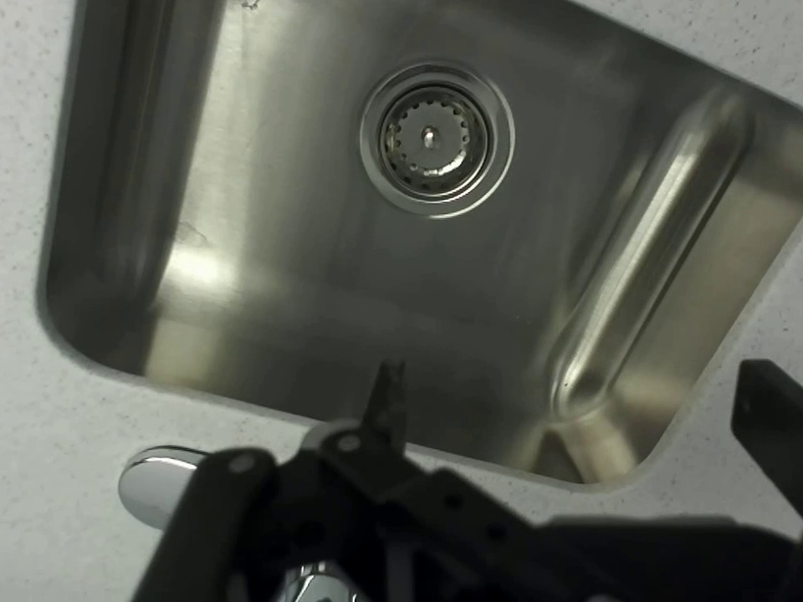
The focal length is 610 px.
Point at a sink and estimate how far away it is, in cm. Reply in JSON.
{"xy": [288, 251], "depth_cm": 49.0}
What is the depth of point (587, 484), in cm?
42.8
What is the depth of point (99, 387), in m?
0.346
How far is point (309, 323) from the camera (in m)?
0.504
